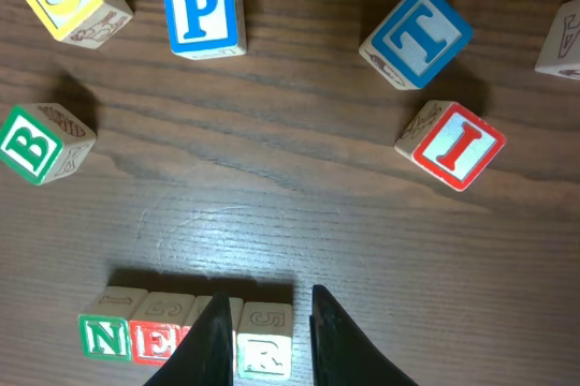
<question>How far do the fingertips need to slide left or right to match up with the yellow-faced cube seen at [82, 21]? Round it.</question>
<answer>Roughly 8 cm to the left for the yellow-faced cube seen at [82, 21].</answer>
<question>Relative to the hand, does the light-wood cube seen at [573, 58] fall on the left or right?</question>
<answer>right</answer>
<question>Which horizontal and vertical shift centers the end effector on the blue cube seen at [205, 21]? Round it.</question>
<answer>2 cm to the left and 8 cm up.</answer>
<question>in the cam frame, jaws up or down toward the yellow-faced cube seen at [82, 21]</question>
<answer>Up, in the camera frame.</answer>
